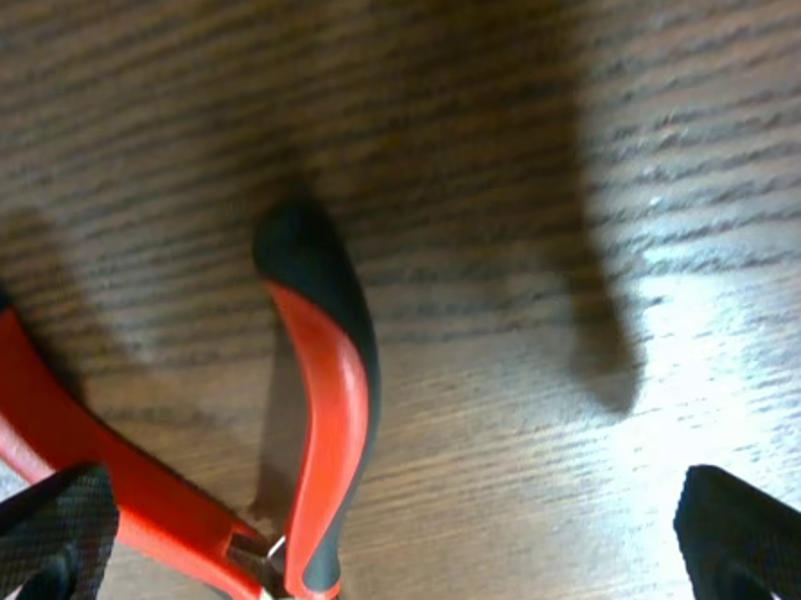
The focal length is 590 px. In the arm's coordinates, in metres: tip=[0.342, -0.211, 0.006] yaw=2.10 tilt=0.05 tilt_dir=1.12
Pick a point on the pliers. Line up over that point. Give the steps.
Pliers: pixel (35, 426)
Spot straight below the gripper: (392, 427)
Offset right in the image ≈ -0.059 m
Offset up in the image ≈ 0.009 m
Image right, in the arm's axes = (cos(yaw), sin(yaw)) = (cos(2.10), sin(2.10)) = (-0.505, 0.863)
Image up, in the arm's axes = (-sin(yaw), cos(yaw)) = (-0.863, -0.505)
Move = offset right × image right + offset up × image up = -0.059 × (-0.505, 0.863) + 0.009 × (-0.863, -0.505) = (0.022, -0.055) m
New position = tip + move = (0.342, -0.211) + (0.022, -0.055) = (0.364, -0.266) m
Length of the move = √(0.022² + (-0.055)²) = 0.059 m
Already lined up (within 0.02 m)? 0.059 ≥ 0.02, so no
